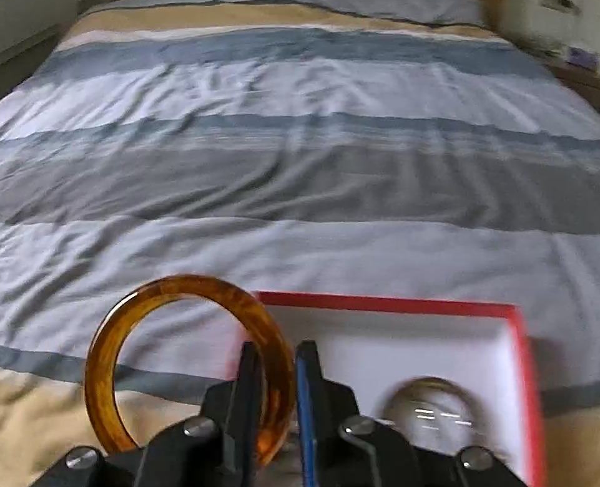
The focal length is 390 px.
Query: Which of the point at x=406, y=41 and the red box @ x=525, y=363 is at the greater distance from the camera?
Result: point at x=406, y=41
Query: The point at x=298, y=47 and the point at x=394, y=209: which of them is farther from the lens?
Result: point at x=298, y=47
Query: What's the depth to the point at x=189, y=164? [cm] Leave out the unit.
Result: 47.8
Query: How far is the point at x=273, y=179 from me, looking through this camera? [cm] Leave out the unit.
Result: 44.6
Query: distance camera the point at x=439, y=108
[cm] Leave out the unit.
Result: 59.3
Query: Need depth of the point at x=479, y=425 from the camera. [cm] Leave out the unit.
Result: 22.9
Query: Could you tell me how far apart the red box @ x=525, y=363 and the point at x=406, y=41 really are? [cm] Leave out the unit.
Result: 98.1
